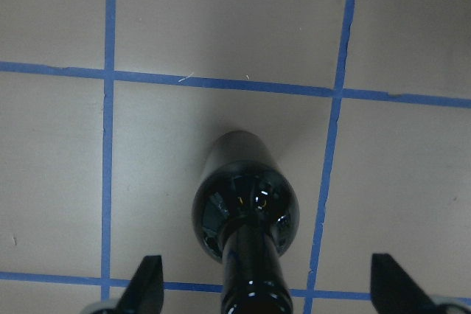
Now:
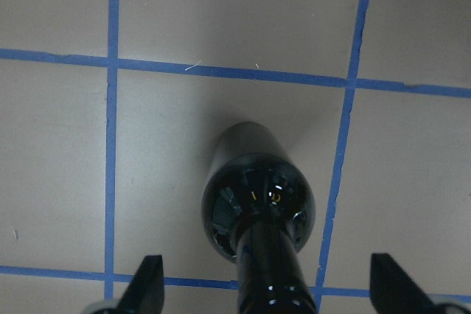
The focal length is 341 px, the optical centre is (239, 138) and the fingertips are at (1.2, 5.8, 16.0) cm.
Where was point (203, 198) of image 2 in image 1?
[194, 204]
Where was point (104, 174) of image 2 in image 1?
[100, 181]
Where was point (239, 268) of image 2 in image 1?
[224, 267]
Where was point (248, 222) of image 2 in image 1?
[235, 225]
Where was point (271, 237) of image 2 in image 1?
[255, 238]
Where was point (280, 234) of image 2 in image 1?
[263, 236]
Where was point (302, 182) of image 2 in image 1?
[287, 188]
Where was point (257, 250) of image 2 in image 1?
[241, 251]
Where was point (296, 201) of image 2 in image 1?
[281, 206]
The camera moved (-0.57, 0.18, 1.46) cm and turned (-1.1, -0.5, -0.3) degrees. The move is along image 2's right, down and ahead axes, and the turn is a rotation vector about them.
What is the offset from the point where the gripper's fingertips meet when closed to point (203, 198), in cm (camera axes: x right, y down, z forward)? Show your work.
Match in image 1: (194, 204)
Lens distortion: small
Corrected for the turn = (194, 204) rotated by (1.1, 0.5, 0.3) degrees = (197, 197)
Parallax in x = 197 - 203 = -6 px, too small to triangulate
Depth ≈ 21.4 cm
Right of the camera = (x - centre x) * depth / focal length = (203 - 239) * 21.4 / 341 = -2.3 cm
Down from the camera = (y - centre y) * depth / focal length = (198 - 138) * 21.4 / 341 = 3.8 cm
From the fingertips = (right, down, depth) - fingertips = (-2.3, 3.8, 21.4) - (1.2, 5.8, 16.0) = (-3.5, -2.0, 5.4) cm
Is that point where the fingertips would close? no
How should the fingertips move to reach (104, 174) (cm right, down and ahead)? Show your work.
Match in image 1: (100, 181)
Lens distortion: small
Corrected for the turn = (100, 181) rotated by (1.1, 0.5, 0.3) degrees = (104, 174)
Parallax in x = 104 - 104 = 0 px, too small to triangulate
Depth ≈ 36.4 cm
Right of the camera = (x - centre x) * depth / focal length = (104 - 239) * 36.4 / 341 = -14.4 cm
Down from the camera = (y - centre y) * depth / focal length = (174 - 138) * 36.4 / 341 = 3.8 cm
From the fingertips = (right, down, depth) - fingertips = (-14.4, 3.8, 36.4) - (1.2, 5.8, 16.0) = (-15.6, -2.0, 20.4) cm
Is that point where the fingertips would close? no
